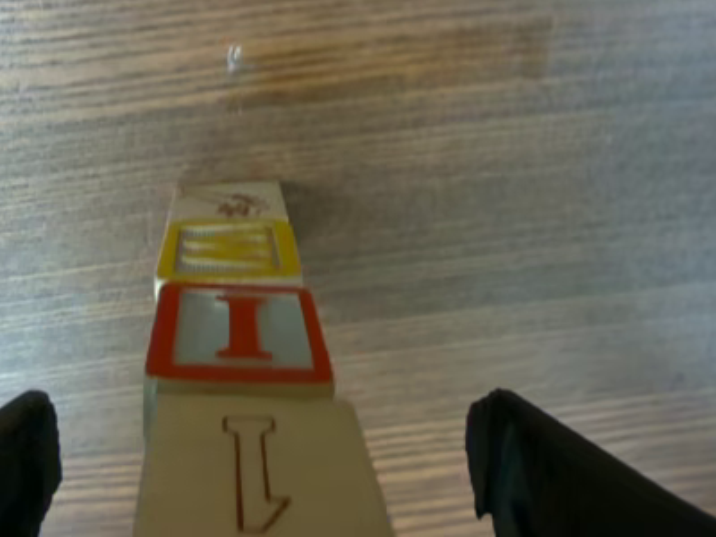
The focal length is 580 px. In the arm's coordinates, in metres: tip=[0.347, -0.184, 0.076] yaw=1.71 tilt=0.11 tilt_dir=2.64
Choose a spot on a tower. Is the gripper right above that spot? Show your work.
Tower: at (235, 333)
Spot straight below the gripper: (255, 222)
Gap right in the picture ≈ -0.005 m
Gap up in the picture ≈ 0.012 m, after correcting for the viewing angle (in raw pixels, the point is below the landing spot)
Picture right, in the arm's axes = (cos(yaw), sin(yaw)) = (cos(1.71), sin(1.71)) = (-0.139, 0.990)
Picture up, in the arm's axes = (-sin(yaw), cos(yaw)) = (-0.990, -0.139)
Move = gap right * picture right + gap up * picture up = -0.005 * (-0.139, 0.990) + 0.012 * (-0.990, -0.139) = (-0.011, -0.007) m
Goal = tip + move = (0.347, -0.184) + (-0.011, -0.007) = (0.336, -0.191) m
Distance to move = sqrt((-0.011)^2 + (-0.007)^2) = 0.013 m
Lined up (within 0.02 m)? 0.013 < 0.02, so yes
